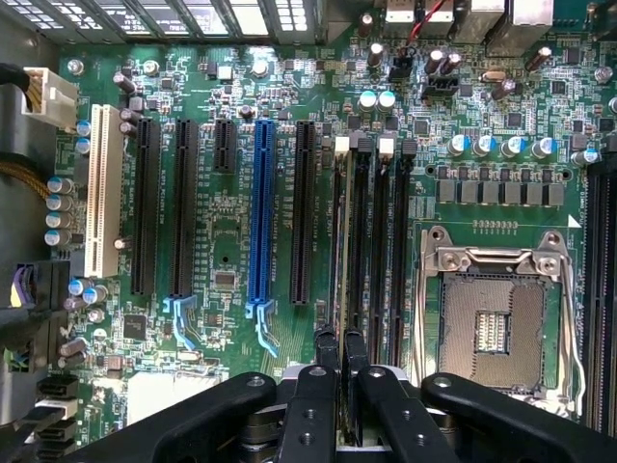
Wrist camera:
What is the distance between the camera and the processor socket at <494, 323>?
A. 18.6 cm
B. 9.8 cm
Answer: A
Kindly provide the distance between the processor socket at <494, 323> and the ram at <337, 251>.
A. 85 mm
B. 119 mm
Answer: A
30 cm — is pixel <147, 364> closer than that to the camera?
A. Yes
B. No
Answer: A
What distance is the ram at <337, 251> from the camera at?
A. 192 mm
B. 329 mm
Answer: A
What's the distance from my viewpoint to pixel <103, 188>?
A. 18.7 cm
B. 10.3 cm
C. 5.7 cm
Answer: A
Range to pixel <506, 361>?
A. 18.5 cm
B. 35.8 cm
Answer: A
